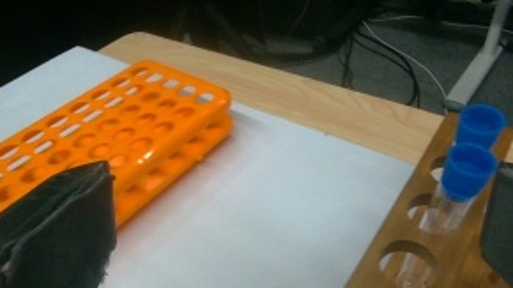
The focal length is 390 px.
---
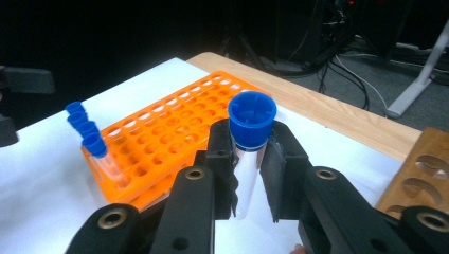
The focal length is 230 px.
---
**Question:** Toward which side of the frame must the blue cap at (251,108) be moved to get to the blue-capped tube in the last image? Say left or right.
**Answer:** left

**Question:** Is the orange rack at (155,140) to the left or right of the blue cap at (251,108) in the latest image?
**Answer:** left

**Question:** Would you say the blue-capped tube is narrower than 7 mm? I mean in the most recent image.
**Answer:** nope

